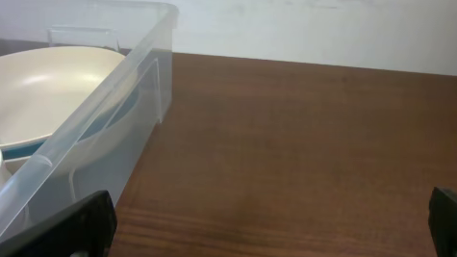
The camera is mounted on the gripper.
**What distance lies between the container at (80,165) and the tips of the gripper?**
17.3 cm.

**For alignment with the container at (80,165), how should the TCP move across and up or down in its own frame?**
12.7 cm to the left / 6.2 cm down.

